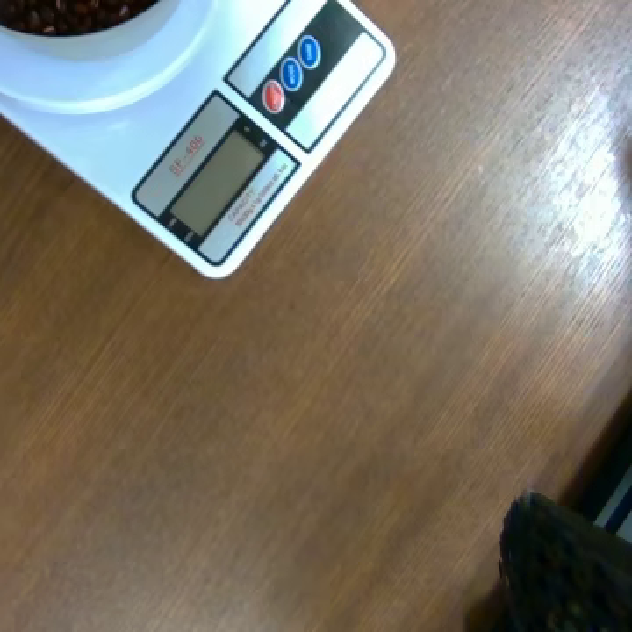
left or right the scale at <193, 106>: left
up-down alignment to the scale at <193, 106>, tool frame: 0.042 m up
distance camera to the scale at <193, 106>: 0.276 m
